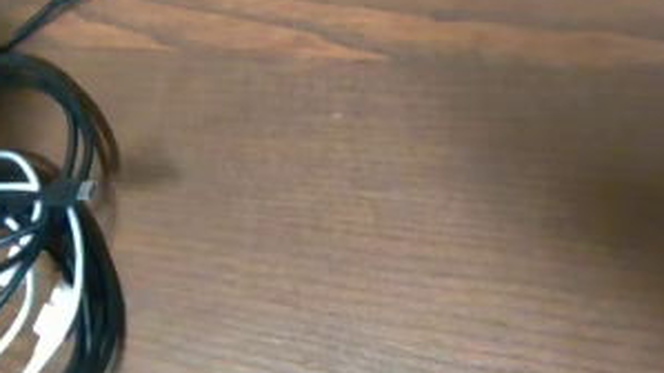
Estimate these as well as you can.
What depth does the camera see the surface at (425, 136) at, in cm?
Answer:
29.6cm.
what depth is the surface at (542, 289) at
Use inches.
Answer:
10.6in.
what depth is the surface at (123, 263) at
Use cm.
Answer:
31.1cm.
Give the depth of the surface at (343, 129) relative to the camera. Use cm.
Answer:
30.6cm.
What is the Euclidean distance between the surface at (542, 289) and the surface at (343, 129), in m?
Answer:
0.102m.
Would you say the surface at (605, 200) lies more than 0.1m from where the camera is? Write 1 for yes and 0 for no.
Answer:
1
